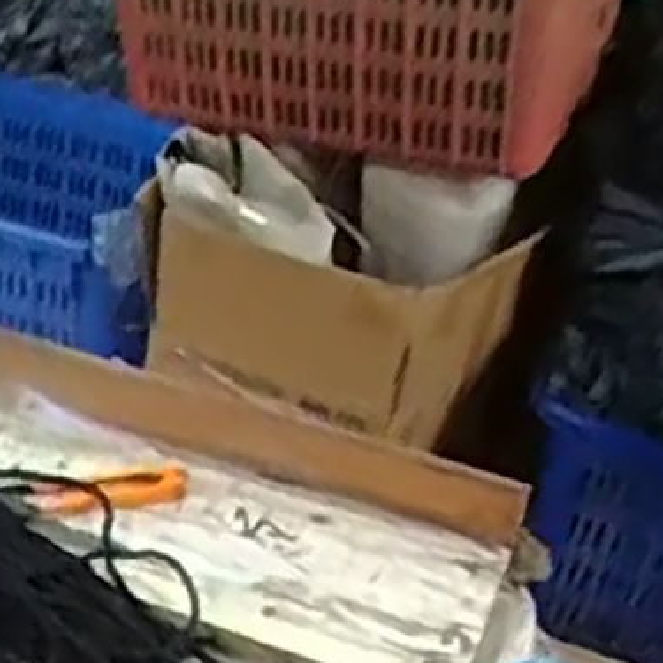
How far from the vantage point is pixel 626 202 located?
1.514 m

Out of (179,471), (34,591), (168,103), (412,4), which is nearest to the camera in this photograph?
(34,591)

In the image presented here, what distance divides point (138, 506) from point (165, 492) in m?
0.013

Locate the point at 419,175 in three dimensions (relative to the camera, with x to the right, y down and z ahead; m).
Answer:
(0.095, -0.170, 1.550)

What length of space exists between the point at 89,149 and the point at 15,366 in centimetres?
133.7

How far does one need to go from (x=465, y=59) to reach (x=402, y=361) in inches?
12.15

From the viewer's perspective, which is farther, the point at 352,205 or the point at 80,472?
the point at 352,205

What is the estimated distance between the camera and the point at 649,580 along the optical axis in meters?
1.568

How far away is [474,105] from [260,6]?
0.801 feet

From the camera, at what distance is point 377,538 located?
0.608m

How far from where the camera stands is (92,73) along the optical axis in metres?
1.950

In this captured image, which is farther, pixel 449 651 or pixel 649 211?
pixel 649 211

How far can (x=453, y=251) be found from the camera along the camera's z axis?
1608mm

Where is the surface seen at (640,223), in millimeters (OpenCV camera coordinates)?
(323, -112, 1509)

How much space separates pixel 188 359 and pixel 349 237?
0.716ft

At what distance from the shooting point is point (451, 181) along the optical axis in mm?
1546

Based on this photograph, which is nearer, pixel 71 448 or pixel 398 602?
pixel 398 602

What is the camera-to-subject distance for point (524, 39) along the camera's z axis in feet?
4.554

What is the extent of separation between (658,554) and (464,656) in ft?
3.439

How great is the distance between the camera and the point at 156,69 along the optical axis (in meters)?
1.551

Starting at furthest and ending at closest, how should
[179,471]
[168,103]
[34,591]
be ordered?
[168,103] > [179,471] > [34,591]

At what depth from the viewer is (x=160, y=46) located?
153.3 cm

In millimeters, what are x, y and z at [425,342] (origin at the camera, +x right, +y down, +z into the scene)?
(95, 12, 1443)
